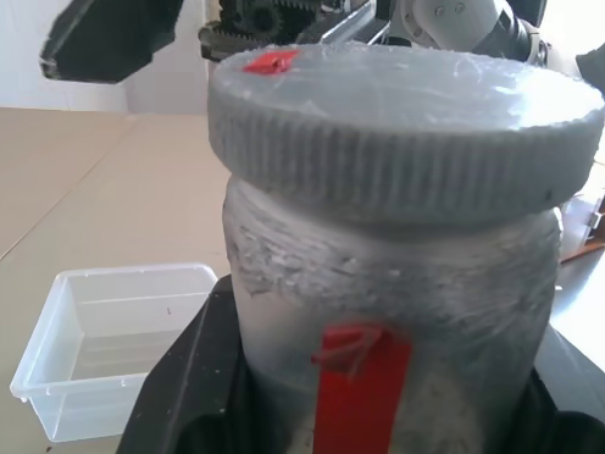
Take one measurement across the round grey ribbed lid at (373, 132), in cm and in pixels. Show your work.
Physical size ~ 4.8 cm
Endpoints: (209, 121), (596, 148)
Apparent size = sqrt((596 - 209)**2 + (148 - 121)**2) = 388 px
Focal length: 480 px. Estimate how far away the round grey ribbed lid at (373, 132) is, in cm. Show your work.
Depth = focal length * physical size / apparent size = 480 * 4.8 / 388 = 5.9 cm
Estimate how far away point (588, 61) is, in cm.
32.4
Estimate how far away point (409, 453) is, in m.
0.062
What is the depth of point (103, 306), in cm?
30.4
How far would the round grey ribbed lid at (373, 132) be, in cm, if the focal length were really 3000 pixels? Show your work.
Depth = focal length * physical size / apparent size = 3000 * 4.8 / 388 = 37.1 cm
